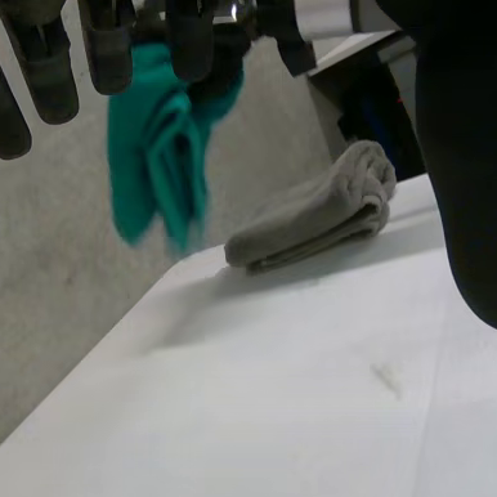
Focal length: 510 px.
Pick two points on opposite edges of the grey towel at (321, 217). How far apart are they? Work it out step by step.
Physical span ≈ 23.3 cm
Endpoints: (247, 268), (393, 169)
Span in the image = √((393 - 247)² + (268 - 169)²) = 176 px
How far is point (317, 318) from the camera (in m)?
0.50
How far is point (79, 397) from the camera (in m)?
0.65
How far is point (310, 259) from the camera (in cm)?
63.7
